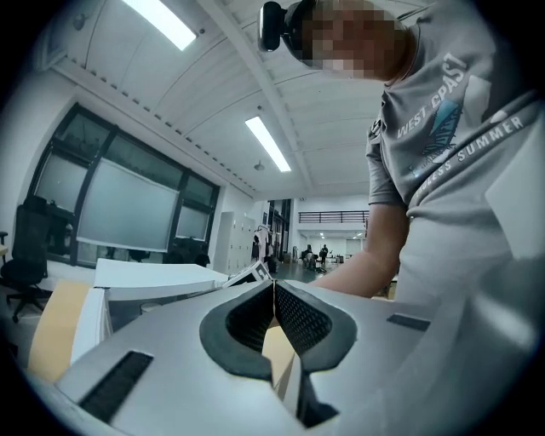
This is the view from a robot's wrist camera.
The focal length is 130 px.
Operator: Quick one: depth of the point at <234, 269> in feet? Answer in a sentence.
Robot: The camera is 9.0 feet from the point at <234, 269>.
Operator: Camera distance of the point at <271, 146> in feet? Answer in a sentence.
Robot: I'd estimate 5.7 feet.
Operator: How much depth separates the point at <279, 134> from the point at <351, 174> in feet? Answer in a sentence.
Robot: The point at <351, 174> sits 2.7 feet further back.
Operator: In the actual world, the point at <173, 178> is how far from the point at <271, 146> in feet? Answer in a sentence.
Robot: They're about 7.3 feet apart.
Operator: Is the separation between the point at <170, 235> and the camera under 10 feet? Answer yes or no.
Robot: yes
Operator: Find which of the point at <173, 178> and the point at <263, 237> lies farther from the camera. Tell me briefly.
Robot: Farther: the point at <263, 237>
